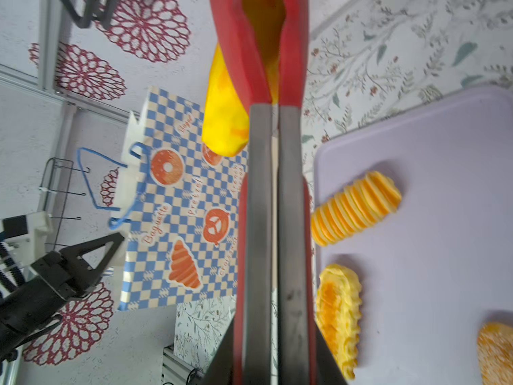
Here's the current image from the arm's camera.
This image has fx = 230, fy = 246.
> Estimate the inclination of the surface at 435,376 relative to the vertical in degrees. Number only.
88
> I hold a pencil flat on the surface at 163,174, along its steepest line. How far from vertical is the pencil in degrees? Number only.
3
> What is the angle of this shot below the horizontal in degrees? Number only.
39
